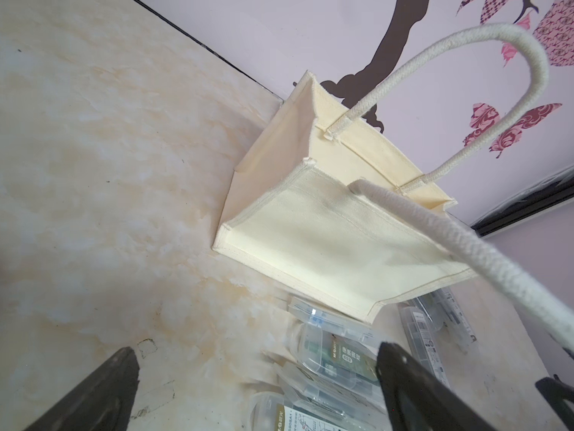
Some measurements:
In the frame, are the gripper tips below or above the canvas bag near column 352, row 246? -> Below.
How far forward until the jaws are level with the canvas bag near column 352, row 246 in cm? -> 14.0 cm.
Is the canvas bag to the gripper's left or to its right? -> Right.
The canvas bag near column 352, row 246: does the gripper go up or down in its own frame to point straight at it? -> Down.
